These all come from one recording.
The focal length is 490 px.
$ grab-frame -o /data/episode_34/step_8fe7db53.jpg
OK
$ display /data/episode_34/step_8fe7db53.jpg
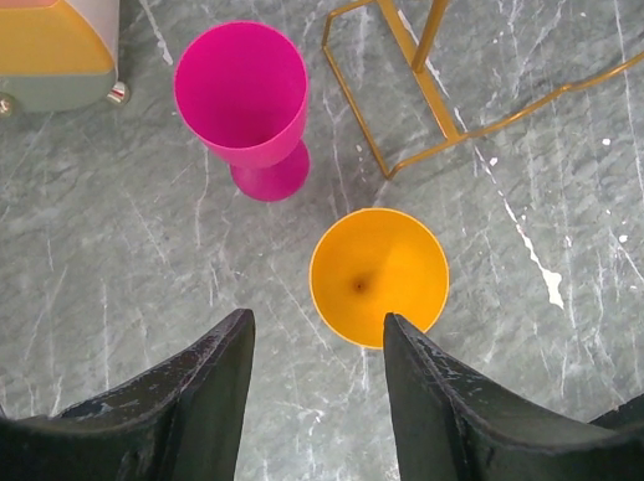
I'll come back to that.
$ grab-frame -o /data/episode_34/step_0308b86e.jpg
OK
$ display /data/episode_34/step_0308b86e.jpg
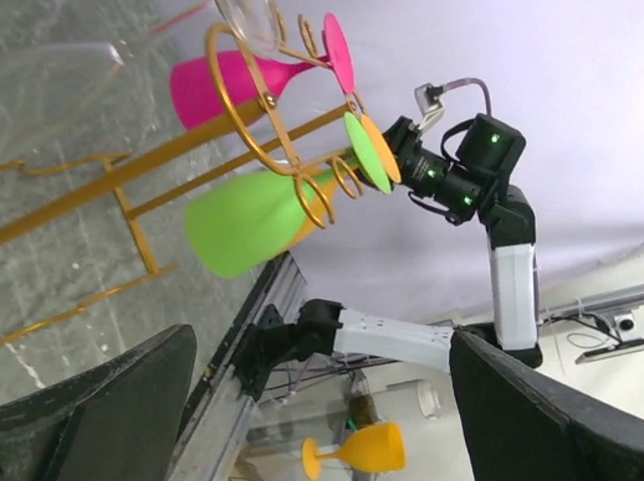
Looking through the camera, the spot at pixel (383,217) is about 1014 millimetres away.
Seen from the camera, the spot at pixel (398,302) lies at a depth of 1097 millimetres.
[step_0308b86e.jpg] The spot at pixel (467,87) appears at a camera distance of 886 millimetres.
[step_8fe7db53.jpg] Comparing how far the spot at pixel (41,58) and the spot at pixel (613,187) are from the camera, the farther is the spot at pixel (613,187).
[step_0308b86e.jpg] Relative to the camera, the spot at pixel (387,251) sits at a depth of 1045 millimetres.
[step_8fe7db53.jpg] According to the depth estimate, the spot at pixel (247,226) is 457 millimetres from the camera.
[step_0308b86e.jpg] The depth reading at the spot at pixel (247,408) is 741 millimetres.
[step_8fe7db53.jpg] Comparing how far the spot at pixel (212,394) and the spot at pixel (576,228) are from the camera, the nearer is the spot at pixel (212,394).
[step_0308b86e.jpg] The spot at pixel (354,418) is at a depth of 1108 millimetres.
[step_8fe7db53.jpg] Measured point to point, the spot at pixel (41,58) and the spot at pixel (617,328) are 531 millimetres apart.
